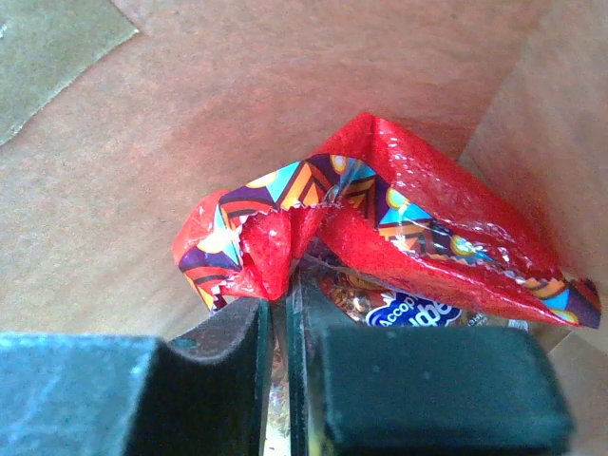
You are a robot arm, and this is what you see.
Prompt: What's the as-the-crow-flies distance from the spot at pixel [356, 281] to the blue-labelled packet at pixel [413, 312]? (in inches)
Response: Close to 1.0 inches.

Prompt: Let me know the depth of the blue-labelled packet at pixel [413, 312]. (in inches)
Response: It's roughly 5.5 inches from the lens.

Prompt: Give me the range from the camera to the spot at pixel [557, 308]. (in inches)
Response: 4.8 inches or so.

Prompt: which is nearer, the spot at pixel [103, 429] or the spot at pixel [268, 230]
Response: That would be the spot at pixel [103, 429].

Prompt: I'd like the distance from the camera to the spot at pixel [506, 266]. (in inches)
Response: That's 4.8 inches.

